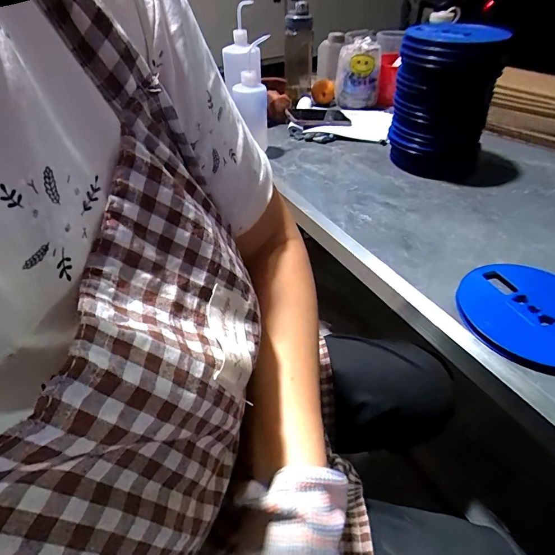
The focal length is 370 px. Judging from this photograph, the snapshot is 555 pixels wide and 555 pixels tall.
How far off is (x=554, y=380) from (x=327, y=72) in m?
2.075

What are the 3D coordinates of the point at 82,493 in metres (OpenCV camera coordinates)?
(-0.077, 0.085, 0.147)

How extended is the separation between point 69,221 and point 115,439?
0.092 meters

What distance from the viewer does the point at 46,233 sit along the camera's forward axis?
15.5 centimetres

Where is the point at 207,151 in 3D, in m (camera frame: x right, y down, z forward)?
(-0.045, -0.080, 0.237)

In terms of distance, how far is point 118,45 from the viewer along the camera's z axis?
171 millimetres

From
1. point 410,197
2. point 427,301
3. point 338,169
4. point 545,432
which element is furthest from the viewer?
point 338,169

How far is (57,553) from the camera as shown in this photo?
0.135 meters

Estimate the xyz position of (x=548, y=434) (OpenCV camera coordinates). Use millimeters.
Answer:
(281, 162, 386)

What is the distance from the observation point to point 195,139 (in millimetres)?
228

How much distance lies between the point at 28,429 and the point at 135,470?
0.067 metres

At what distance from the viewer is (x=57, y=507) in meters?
0.139

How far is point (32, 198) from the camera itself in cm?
15.1

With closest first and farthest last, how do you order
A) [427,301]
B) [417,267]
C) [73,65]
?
[73,65], [427,301], [417,267]

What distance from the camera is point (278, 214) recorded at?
31.8 cm

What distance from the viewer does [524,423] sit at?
0.406 meters

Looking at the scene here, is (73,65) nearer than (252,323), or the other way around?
(73,65)

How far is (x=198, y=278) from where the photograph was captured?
0.210 m

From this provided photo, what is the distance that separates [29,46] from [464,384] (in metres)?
0.509

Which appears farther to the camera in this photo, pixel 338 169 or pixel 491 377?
pixel 338 169

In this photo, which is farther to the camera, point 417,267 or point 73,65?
point 417,267

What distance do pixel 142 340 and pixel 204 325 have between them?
54mm

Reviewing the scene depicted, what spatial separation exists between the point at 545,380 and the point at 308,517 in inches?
13.26
